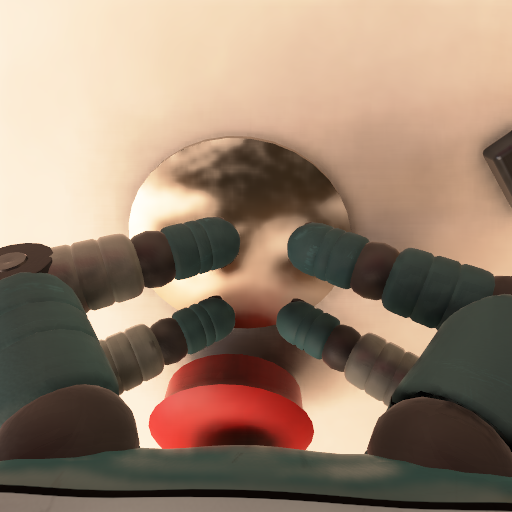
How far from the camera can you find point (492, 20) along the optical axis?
3.42 inches

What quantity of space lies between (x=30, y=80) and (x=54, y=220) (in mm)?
50

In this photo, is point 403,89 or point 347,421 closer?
point 403,89

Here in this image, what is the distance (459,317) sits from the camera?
62 millimetres

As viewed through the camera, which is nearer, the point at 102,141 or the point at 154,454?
the point at 154,454

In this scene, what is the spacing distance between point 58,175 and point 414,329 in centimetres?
17.1

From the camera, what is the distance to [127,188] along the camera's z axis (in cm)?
11.7

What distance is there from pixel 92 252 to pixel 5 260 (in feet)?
0.058

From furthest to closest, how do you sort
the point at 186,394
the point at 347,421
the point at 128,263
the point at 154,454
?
the point at 347,421 → the point at 186,394 → the point at 128,263 → the point at 154,454

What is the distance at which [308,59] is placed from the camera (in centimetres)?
9.3

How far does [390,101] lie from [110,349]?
11.8cm

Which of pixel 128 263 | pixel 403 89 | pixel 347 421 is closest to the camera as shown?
pixel 128 263

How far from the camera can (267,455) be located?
3.8cm

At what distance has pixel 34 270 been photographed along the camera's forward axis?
0.067 meters

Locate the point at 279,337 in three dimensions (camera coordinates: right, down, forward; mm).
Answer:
(12, 42, 160)

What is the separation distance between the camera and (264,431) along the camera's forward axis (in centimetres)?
13.0

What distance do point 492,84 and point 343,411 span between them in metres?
0.183

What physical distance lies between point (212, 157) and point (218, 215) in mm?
22

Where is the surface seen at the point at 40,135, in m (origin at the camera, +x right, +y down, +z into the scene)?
(-0.074, -0.042, 0.107)

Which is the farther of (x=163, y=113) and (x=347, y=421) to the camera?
(x=347, y=421)

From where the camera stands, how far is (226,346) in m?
0.165

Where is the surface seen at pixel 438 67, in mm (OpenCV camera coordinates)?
(55, -57, 93)

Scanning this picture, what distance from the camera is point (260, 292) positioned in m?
0.140
